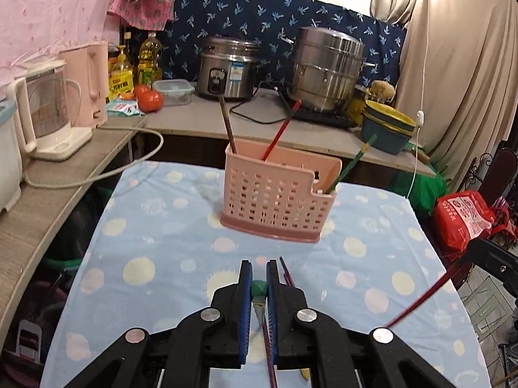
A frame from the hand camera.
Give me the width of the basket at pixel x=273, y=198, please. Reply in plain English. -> Approximately 0.182 m.
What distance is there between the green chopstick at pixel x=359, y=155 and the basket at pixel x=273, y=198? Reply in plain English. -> roughly 0.164 m
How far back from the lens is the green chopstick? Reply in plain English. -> The depth is 0.386 m.
